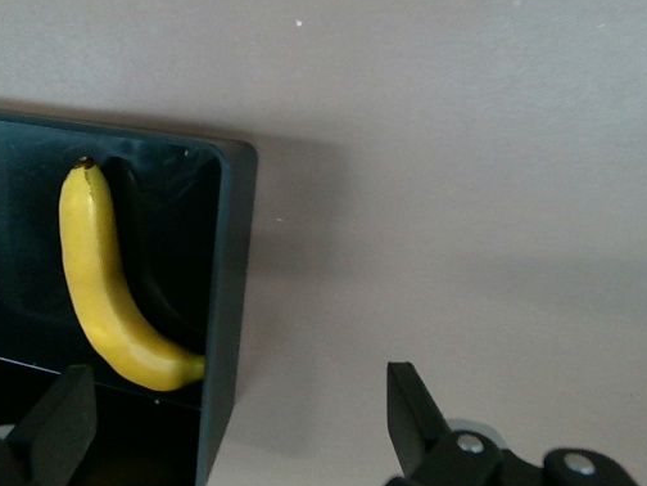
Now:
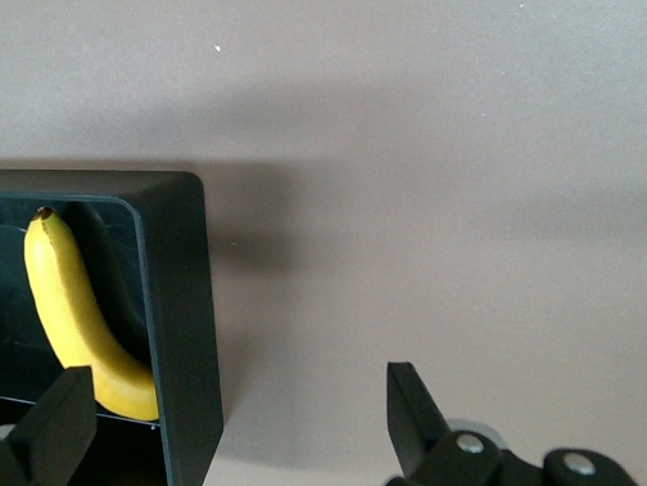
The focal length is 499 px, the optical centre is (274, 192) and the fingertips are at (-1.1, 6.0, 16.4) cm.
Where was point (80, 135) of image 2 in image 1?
[134, 89]
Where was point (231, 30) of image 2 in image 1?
[316, 7]
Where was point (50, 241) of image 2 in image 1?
[91, 191]
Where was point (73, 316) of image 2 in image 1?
[102, 273]
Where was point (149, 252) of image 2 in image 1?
[227, 207]
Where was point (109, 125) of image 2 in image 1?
[168, 83]
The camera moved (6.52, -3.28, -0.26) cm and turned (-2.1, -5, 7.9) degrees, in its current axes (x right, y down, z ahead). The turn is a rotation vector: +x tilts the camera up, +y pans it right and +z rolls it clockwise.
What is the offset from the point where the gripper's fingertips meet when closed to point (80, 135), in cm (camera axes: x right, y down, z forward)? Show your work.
In image 1: (134, 89)
Lens distortion: small
Corrected for the turn = (134, 89) rotated by (2.1, 5, -7.9) degrees = (165, 89)
Disparity in x = 165 - 80 = 85 px
Pixels from centre = 165 - 274 = -109 px
Depth = (focal length * move right - pixels from centre * move ahead) / disparity = (499 * 6.52 - (-109) * (-0.26)) / 85 = (3253.48 - 28.34) / 85 = 3225.14 / 85 = 37.9 cm
Right of the camera = (x - centre x) * depth / focal length = (80 - 274) * 37.9 / 499 = -14.7 cm
Down from the camera = (y - centre y) * depth / focal length = (135 - 192) * 37.9 / 499 = -4.3 cm
Offset = (right, down, depth) - fingertips = (-14.7, -4.3, 37.9) - (-1.1, 6.0, 16.4) = (-13.6, -10.3, 21.5) cm
Between the fingers? no
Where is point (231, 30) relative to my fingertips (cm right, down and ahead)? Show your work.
In image 1: (316, 7)
Lens distortion: small
Corrected for the turn = (316, 7) rotated by (2.1, 5, -7.9) degrees = (333, -23)
Disparity in x = 333 - 231 = 102 px
Pixels from centre = 333 - 274 = 59 px
Depth = (focal length * move right - pixels from centre * move ahead) / disparity = (499 * 6.52 - 59 * (-0.26)) / 102 = (3253.48 - (-15.34)) / 102 = 3268.82 / 102 = 32.0 cm
Right of the camera = (x - centre x) * depth / focal length = (231 - 274) * 32.0 / 499 = -2.8 cm
Down from the camera = (y - centre y) * depth / focal length = (30 - 192) * 32.0 / 499 = -10.4 cm
Offset = (right, down, depth) - fingertips = (-2.8, -10.4, 32.0) - (-1.1, 6.0, 16.4) = (-1.7, -16.4, 15.6) cm
Between the fingers? no
